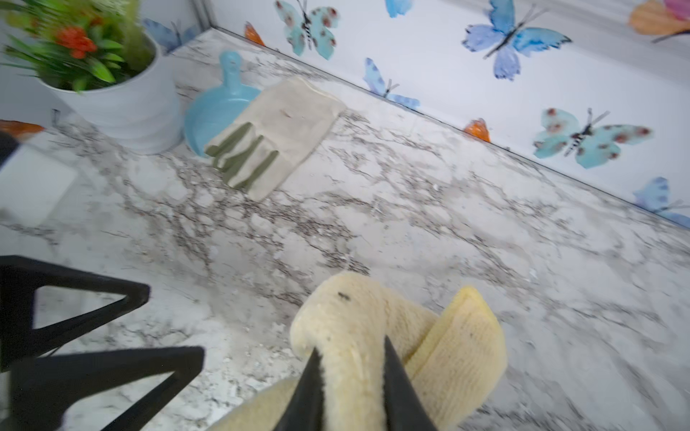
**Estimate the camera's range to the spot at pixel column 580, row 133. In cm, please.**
39.6 cm.

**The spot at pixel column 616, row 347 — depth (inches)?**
12.1 in.

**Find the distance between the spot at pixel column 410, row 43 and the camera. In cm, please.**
41.9 cm.

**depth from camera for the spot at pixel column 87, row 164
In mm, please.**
353 mm.

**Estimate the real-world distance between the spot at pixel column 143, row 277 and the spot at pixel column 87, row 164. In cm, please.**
20.3 cm.

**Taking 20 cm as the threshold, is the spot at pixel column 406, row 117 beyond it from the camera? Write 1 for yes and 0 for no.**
1

